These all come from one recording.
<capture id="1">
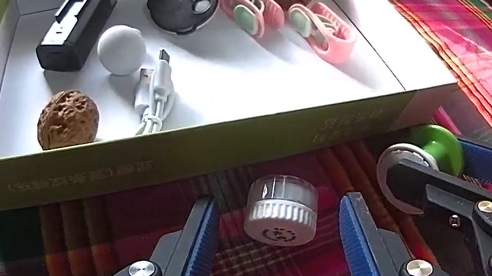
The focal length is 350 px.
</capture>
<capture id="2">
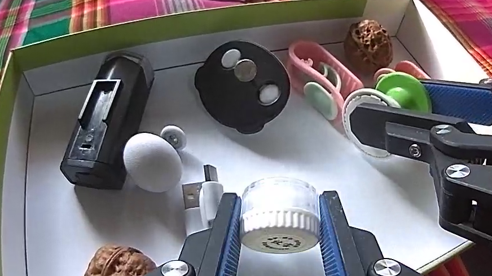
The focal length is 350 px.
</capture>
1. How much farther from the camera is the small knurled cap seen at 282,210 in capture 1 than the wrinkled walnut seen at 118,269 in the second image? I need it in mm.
22 millimetres
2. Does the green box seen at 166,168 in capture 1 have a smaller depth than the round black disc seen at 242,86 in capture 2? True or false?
true
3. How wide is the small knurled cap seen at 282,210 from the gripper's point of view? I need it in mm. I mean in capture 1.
about 26 millimetres
